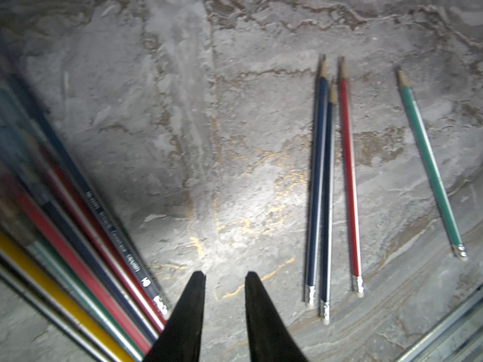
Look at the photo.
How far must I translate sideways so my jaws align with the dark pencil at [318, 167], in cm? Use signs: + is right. +7.0
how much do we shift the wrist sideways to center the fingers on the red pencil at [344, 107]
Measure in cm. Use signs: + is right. +9.0
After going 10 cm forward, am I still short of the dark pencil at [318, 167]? nope
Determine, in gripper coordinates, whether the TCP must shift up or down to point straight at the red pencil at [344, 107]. up
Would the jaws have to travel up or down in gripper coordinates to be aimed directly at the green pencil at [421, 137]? up
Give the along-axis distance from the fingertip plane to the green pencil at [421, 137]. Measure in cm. 9.9
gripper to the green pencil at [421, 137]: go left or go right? right
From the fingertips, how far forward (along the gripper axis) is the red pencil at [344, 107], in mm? 95
